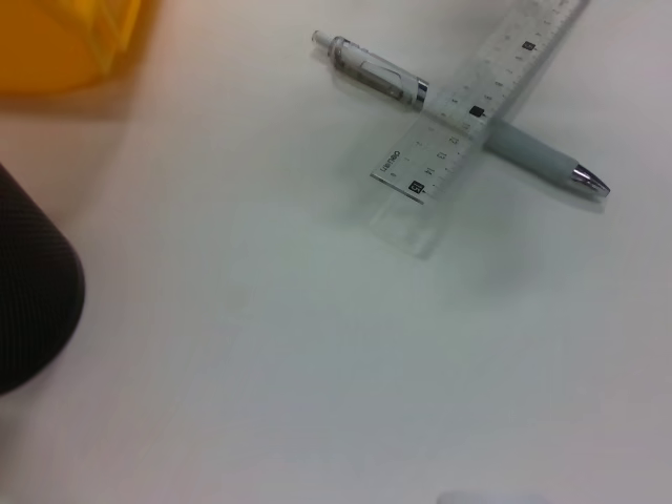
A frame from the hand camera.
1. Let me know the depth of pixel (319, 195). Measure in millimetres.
274
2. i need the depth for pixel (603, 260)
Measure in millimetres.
254
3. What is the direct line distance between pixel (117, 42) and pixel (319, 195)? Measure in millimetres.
106
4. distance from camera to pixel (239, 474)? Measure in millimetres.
225
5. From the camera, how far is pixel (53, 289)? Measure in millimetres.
234
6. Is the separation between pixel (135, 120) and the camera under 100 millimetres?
no
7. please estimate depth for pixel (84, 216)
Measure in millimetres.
275
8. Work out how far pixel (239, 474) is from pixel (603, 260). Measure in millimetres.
160
